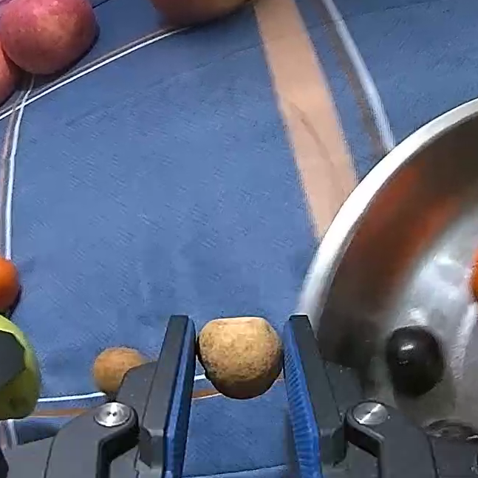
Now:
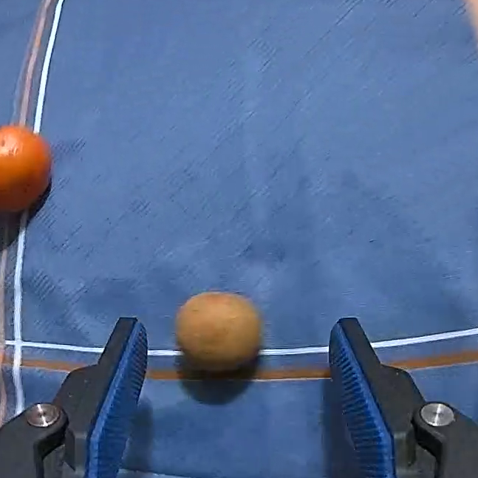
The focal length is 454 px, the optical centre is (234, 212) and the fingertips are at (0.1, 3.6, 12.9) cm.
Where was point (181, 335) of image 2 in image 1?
[96, 375]
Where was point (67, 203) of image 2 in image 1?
[33, 302]
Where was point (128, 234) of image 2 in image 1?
[71, 317]
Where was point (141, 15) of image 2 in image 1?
[67, 158]
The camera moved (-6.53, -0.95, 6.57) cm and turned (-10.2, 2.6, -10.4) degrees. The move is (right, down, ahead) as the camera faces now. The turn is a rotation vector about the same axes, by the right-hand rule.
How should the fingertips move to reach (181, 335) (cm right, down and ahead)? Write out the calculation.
Match in image 1: (96, 375)
Lens distortion: too large to triangulate
Estimated depth ≈ 13.1 cm
Right of the camera = (x − centre x) × depth / focal length = (181 − 234) × 13.1 / 454 = -1.5 cm
Down from the camera = (y − centre y) × depth / focal length = (335 − 212) × 13.1 / 454 = 3.5 cm
From the fingertips = (right, down, depth) − fingertips = (-1.5, 3.5, 13.1) − (0.1, 3.6, 12.9) = (-1.6, -0.1, 0.2) cm
Is that point where the fingertips would close? yes
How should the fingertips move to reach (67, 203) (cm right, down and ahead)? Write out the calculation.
Match in image 1: (33, 302)
Lens distortion: too large to triangulate
Estimated depth ≈ 17.7 cm
Right of the camera ≈ -6.8 cm
Down from the camera ≈ -0.4 cm
From the fingertips = (right, down, depth) − fingertips = (-6.8, -0.4, 17.7) − (0.1, 3.6, 12.9) = (-6.9, -4.0, 4.8) cm
Is that point where the fingertips would close? no
